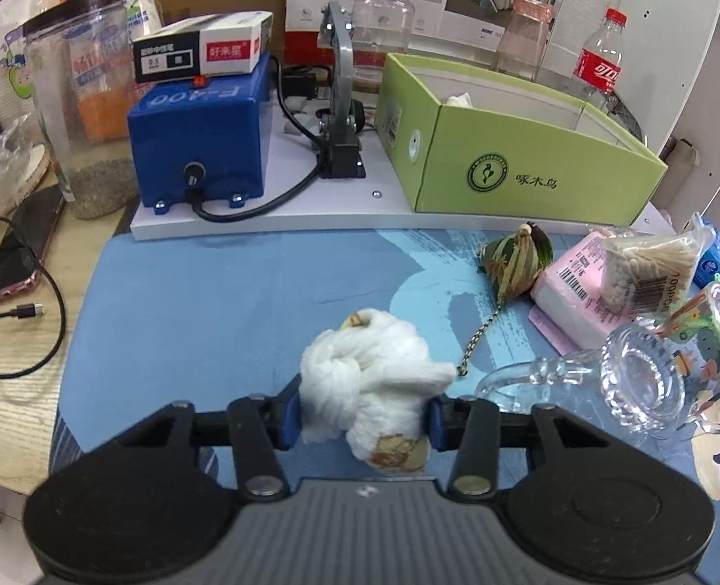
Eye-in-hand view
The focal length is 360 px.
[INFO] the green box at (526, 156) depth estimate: 23.3 cm
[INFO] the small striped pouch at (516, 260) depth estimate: 22.0 cm
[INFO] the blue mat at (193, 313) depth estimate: 20.2 cm
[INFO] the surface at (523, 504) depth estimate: 5.0 cm
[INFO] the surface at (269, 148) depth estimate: 30.4 cm
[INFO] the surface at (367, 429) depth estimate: 11.9 cm
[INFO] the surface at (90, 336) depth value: 17.8 cm
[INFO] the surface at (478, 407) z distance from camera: 9.7 cm
